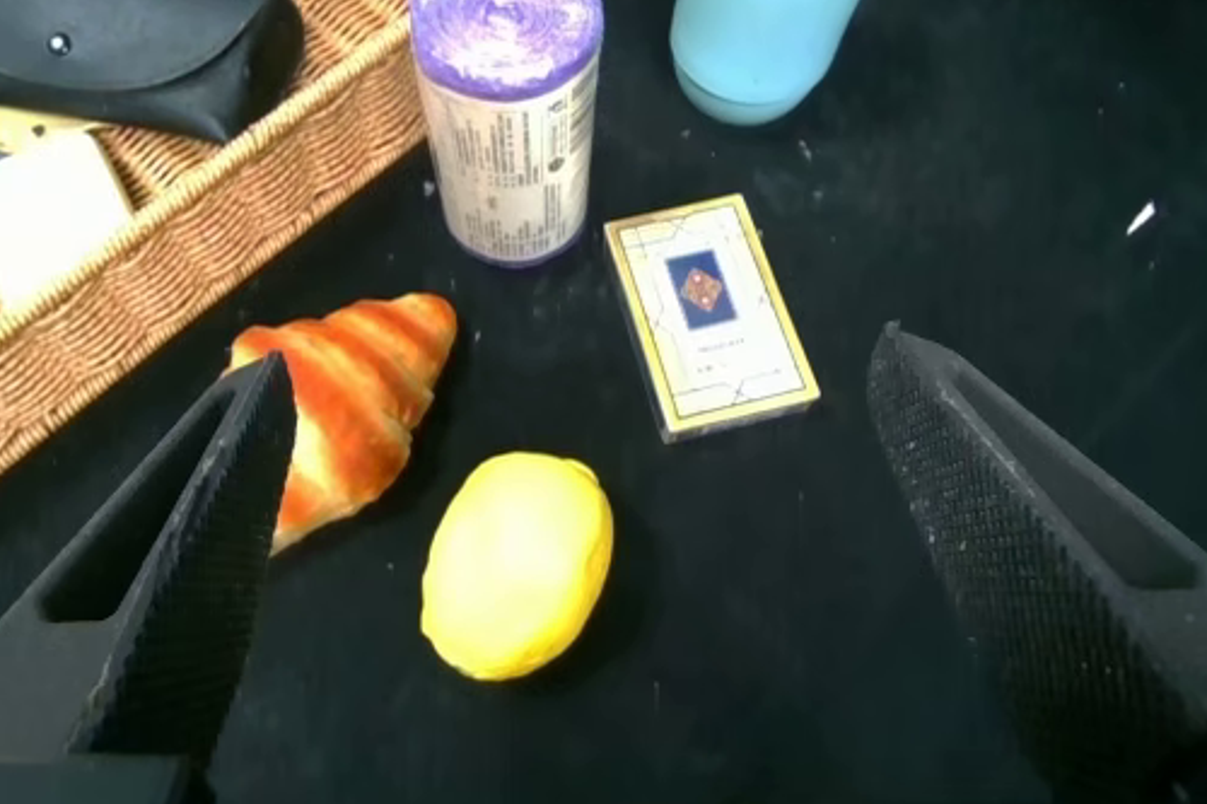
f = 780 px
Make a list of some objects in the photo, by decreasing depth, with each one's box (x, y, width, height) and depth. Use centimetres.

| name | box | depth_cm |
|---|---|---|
| white soap bar | [606, 196, 212, 246] | 31.5 |
| croissant | [229, 295, 227, 255] | 29.1 |
| yellow lemon | [422, 454, 191, 227] | 24.9 |

